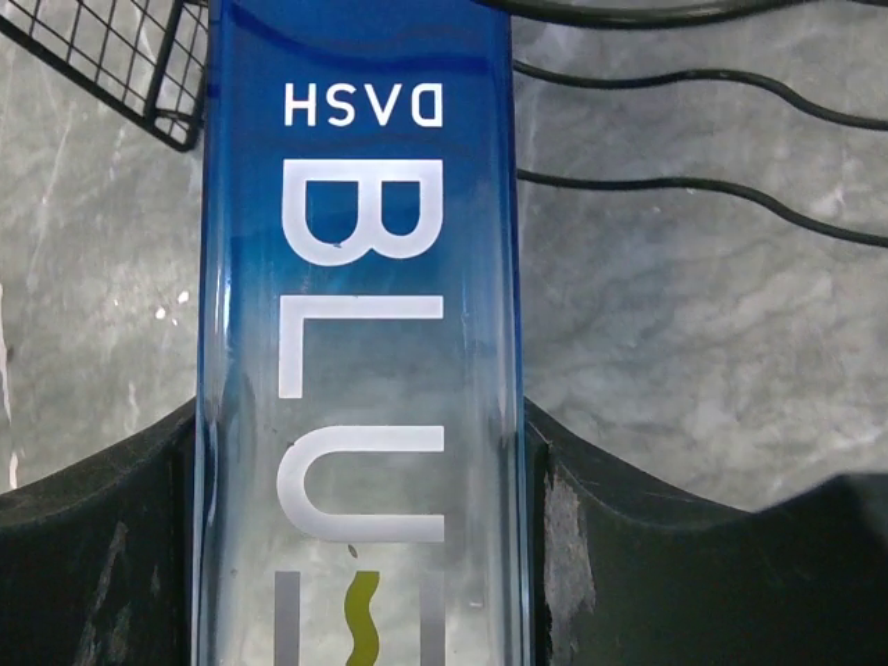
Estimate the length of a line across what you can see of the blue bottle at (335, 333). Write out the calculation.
Physical size ≈ 5.7 cm
Opposite edges: (200, 333), (518, 333)
Size in pixels = 518 - 200 = 318 px
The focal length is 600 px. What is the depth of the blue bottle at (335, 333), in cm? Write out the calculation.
Depth = focal length × physical size / size in pixels = 600 × 5.7 / 318 = 10.8 cm
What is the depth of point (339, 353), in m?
0.106
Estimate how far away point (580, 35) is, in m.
0.208
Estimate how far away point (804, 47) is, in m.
0.196
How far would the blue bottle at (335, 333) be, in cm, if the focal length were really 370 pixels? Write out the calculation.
Depth = focal length × physical size / size in pixels = 370 × 5.7 / 318 = 6.6 cm
